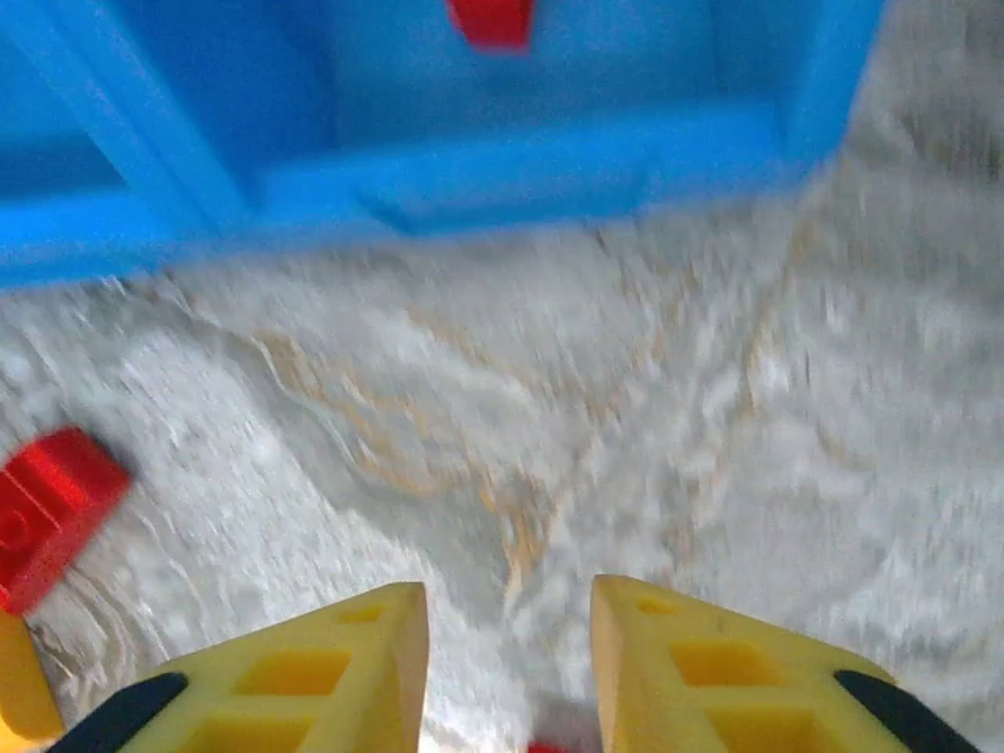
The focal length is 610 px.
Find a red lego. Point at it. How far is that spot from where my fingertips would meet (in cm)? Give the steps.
Where the fingertips would meet: at (511, 609), depth ≈ 9.3 cm
Red lego: at (490, 22), depth ≈ 18.7 cm
Forward = object depth - fingertip depth = 18.7 - 9.3 = 9.4 cm
Right of the fingertips ≈ -0.5 cm
Down from the fingertips ≈ -14.4 cm
Straight-line distance = sqrt(forward^2 + right^2 + down^2) = sqrt(9.4^2 + (-0.5)^2 + (-14.4)^2) = 17.2 cm
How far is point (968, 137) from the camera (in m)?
0.181
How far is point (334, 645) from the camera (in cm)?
7.1
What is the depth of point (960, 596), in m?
0.179
